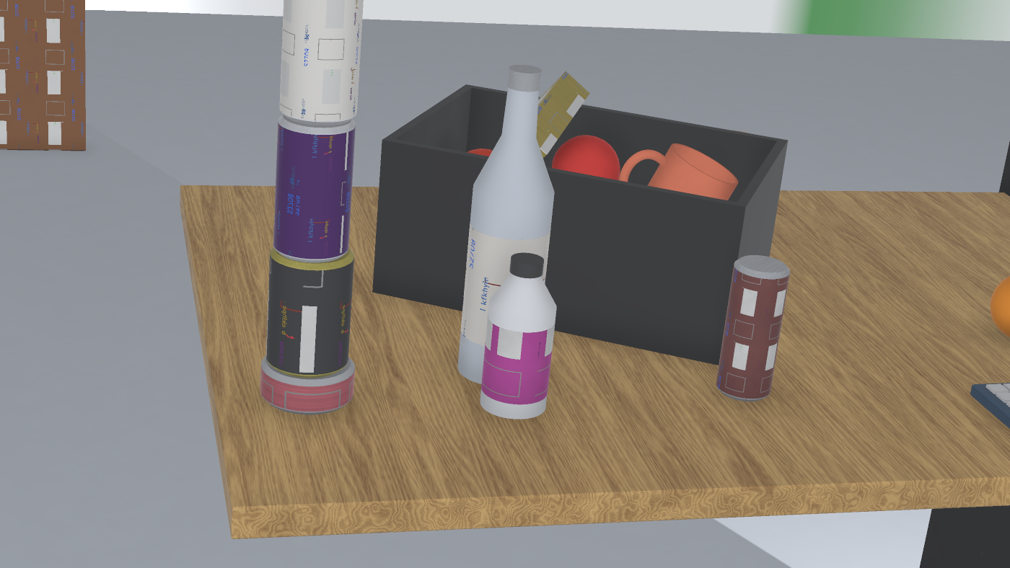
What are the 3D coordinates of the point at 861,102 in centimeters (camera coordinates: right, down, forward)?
(124.3, -63.2, 573.3)

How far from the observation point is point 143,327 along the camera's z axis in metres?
3.45

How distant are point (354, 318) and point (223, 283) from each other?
158mm

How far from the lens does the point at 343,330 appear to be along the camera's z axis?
146.5cm

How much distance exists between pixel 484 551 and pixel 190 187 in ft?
3.23

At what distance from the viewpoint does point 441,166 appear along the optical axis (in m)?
1.68

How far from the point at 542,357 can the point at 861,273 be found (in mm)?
599

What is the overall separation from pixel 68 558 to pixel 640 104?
127.36 inches

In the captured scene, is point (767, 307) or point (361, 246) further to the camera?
point (361, 246)

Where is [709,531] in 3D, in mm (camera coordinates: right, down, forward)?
(357, 432, 2868)

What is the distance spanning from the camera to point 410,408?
1.51 m

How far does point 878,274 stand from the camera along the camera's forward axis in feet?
6.38

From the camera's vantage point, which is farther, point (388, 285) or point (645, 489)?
point (388, 285)

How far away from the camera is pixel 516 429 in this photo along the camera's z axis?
148.4 centimetres

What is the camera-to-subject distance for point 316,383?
1463 millimetres

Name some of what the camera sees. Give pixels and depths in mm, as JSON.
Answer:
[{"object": "can", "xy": [309, 315], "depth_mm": 1438}]

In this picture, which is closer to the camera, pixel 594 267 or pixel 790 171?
pixel 594 267

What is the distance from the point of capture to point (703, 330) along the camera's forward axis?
1650 mm
